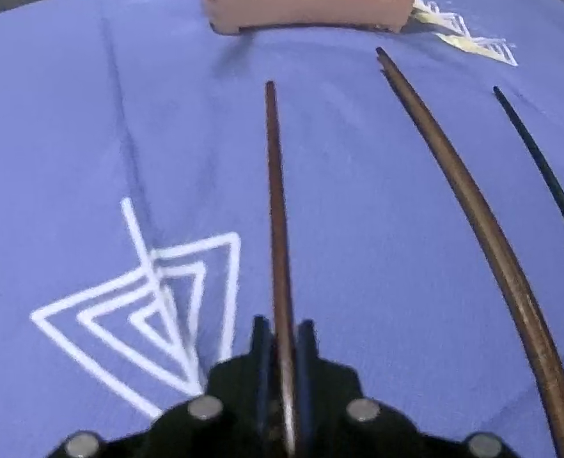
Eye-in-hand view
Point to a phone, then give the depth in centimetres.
Can't see any phone
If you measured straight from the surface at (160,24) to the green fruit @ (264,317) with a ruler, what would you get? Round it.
Not found
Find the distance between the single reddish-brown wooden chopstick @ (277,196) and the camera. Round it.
16 cm
